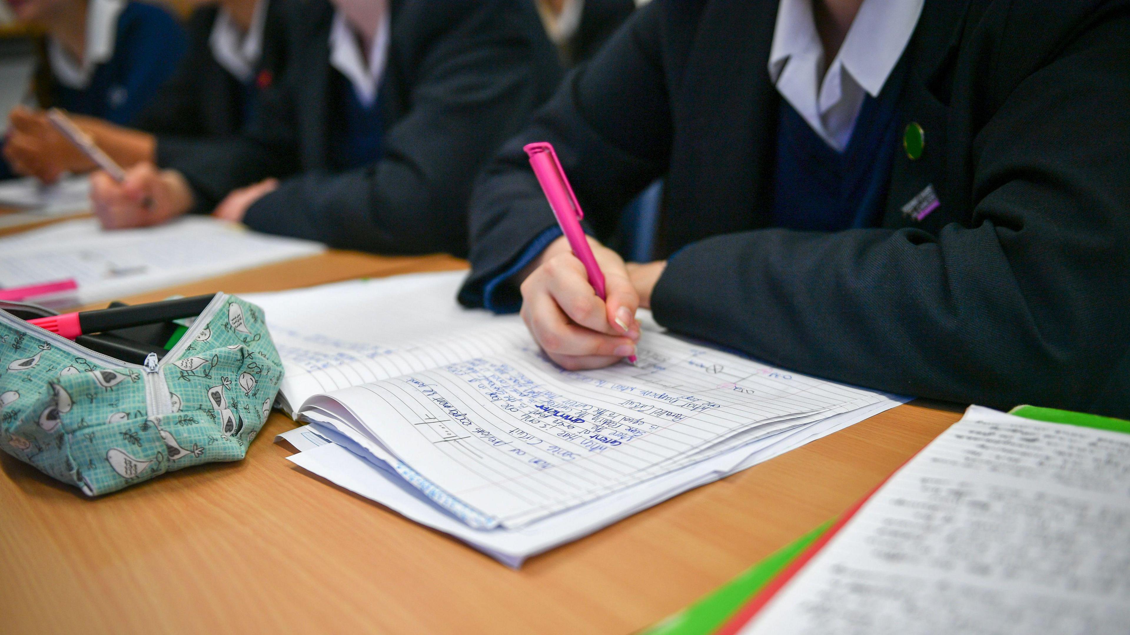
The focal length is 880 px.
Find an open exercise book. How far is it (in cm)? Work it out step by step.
Pixel: (520, 414)
Endpoints: (285, 387), (895, 404)
Size in pixels = sqrt((895 - 285)^2 + (404 - 387)^2) = 610 px
Physical size: about 31.0 cm
Distance from the camera = focal length * physical size / size in pixels = 880 * 31.0 / 610 = 44.7 cm
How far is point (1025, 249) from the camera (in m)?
0.44
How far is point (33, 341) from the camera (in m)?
0.42
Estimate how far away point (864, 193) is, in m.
0.62
